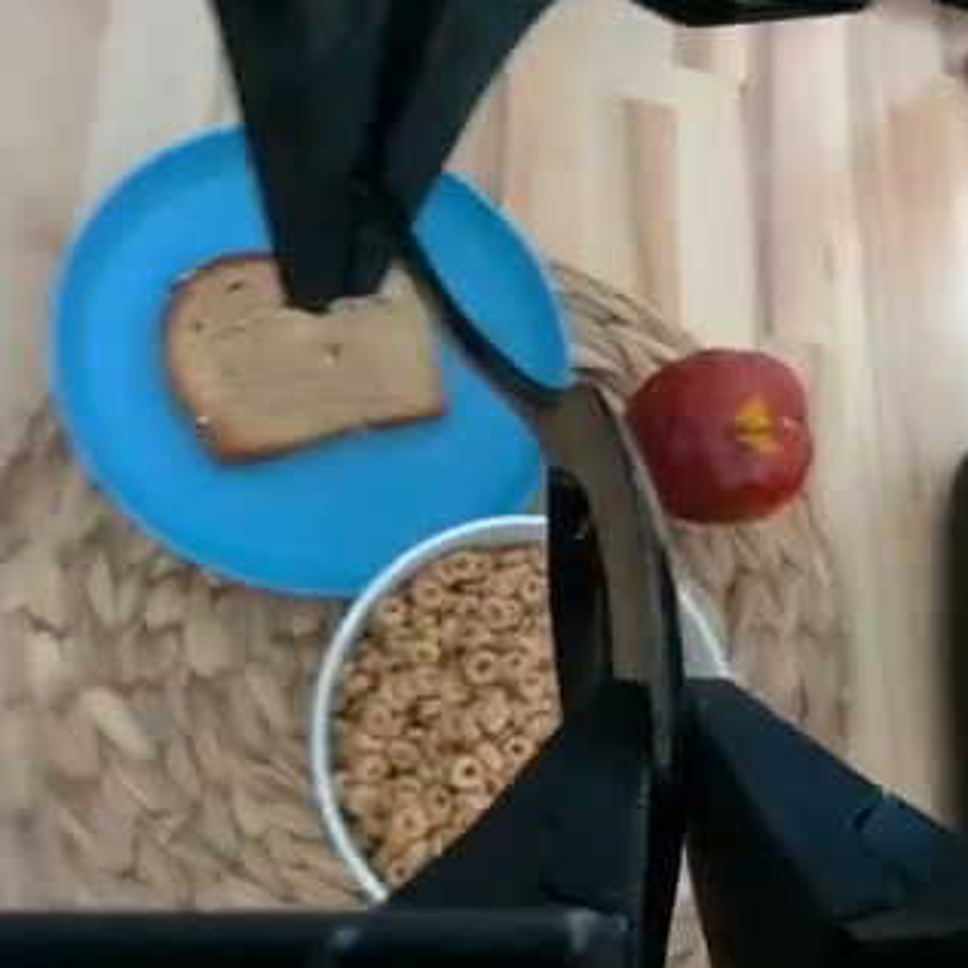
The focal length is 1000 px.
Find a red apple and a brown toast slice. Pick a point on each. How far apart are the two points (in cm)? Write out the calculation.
Red apple: at (718, 430), depth ~ 38.5 cm
Brown toast slice: at (234, 375), depth ~ 38.3 cm
Gap in the image plane ~ 18.8 cm
Depth gap = 38.5 - 38.3 = 0.2 cm
Straight-line distance = sqrt(gap in the image plane**2 + depth gap**2) = sqrt(18.8**2 + 0.2**2) = 18.8 cm
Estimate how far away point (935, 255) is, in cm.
56.9
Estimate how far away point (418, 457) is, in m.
0.41
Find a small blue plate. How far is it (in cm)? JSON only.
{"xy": [148, 313], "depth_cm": 37.5}
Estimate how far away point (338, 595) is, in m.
0.37
